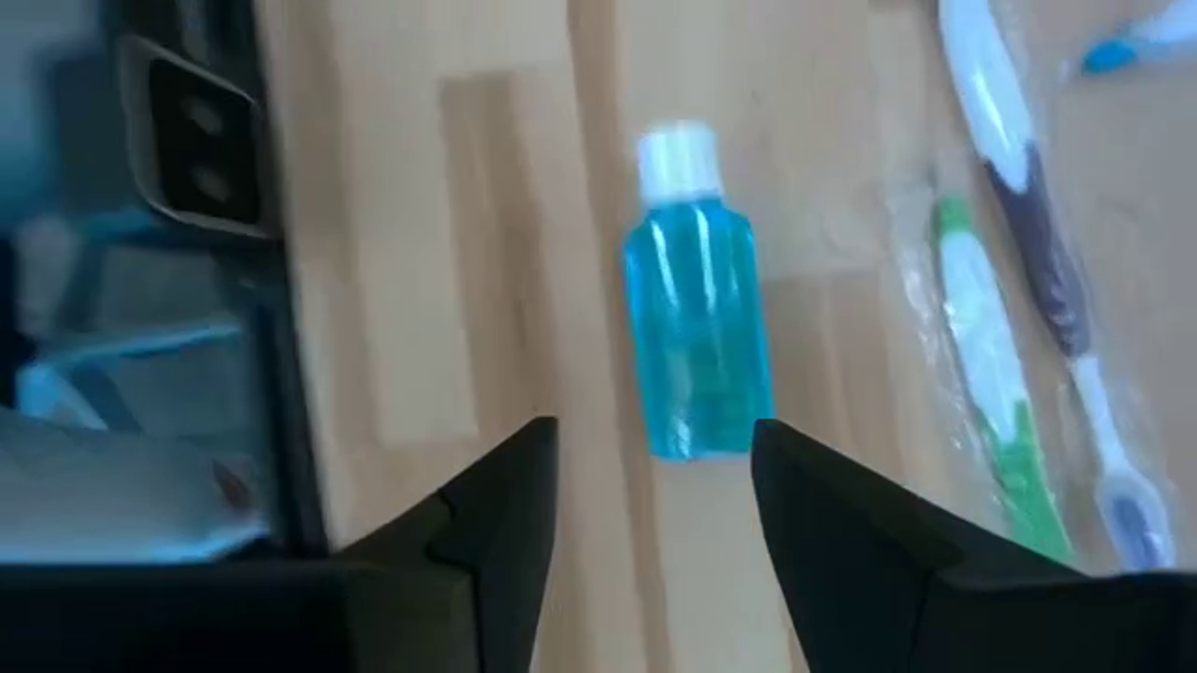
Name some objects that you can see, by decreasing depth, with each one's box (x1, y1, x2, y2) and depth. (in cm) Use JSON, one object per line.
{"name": "purple white toothbrush", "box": [939, 0, 1176, 570], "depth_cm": 17.0}
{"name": "green toothbrush", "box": [937, 198, 1074, 563], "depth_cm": 16.8}
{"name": "blue mouthwash bottle", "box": [623, 122, 774, 460], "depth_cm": 16.2}

